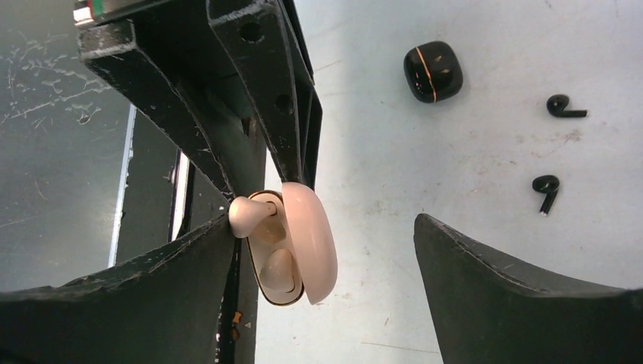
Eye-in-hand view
In the pointing direction, the distance still to close between the jaws and the shut black case located at (x=432, y=70) is 0.168 metres.
With respect to the fingers, the shut black case located at (x=432, y=70) is located on the right.
